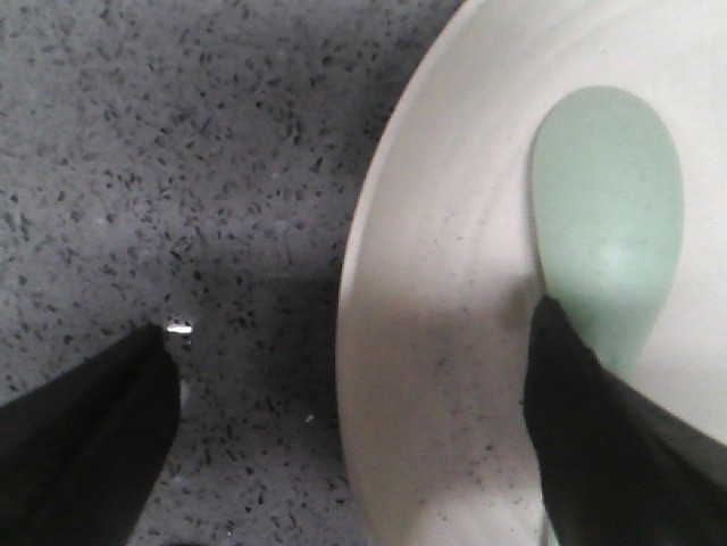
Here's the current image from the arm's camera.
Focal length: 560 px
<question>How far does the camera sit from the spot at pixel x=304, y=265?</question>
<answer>Estimated at 14.5 cm.</answer>
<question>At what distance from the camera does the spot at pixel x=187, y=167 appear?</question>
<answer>It's 14.4 cm away.</answer>
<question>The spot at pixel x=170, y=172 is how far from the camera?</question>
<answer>14.3 cm.</answer>
